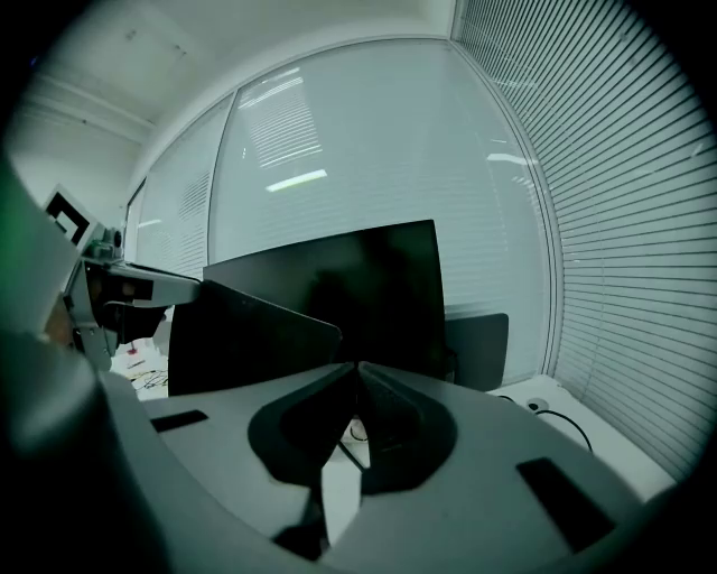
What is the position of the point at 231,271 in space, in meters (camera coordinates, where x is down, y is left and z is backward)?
(-0.028, 0.302, -0.341)

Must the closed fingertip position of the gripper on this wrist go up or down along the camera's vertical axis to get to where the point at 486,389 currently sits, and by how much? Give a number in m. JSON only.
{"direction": "down", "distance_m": 0.249}

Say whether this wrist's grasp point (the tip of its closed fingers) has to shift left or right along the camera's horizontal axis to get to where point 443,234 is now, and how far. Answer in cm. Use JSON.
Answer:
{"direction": "right", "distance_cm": 23.6}

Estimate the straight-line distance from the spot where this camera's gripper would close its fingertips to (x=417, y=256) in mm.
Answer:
196

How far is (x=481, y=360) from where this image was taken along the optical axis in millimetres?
369

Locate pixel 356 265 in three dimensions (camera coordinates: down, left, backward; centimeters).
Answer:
(-3.0, 0.5, -27.1)

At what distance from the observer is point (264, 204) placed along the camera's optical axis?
0.51m

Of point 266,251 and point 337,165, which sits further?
point 337,165

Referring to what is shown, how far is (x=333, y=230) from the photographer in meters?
0.47

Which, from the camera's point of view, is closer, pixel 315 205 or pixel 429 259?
pixel 429 259

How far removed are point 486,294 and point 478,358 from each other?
0.585 feet

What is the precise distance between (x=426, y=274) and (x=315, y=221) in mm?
374

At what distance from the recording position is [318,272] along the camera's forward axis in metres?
0.29

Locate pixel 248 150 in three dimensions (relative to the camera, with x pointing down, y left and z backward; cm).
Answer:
(-56.0, 47.0, -52.4)

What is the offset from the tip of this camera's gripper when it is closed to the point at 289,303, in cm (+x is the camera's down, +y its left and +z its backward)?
(-1.7, 12.4, -19.4)

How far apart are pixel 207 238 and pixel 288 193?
42.2cm

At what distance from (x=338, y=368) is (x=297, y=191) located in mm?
559

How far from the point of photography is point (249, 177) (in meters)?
0.52

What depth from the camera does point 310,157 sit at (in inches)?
18.73

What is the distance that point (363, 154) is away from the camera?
1.471 feet

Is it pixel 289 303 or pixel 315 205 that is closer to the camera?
pixel 289 303

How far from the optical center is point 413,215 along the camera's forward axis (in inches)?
17.19

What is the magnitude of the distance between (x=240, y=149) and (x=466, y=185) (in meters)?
0.90

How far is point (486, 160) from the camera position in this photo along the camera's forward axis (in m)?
0.39

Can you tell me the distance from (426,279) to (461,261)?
0.26m

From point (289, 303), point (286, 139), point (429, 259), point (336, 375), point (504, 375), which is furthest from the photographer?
point (286, 139)

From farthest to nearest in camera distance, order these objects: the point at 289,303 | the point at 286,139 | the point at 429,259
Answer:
1. the point at 286,139
2. the point at 289,303
3. the point at 429,259
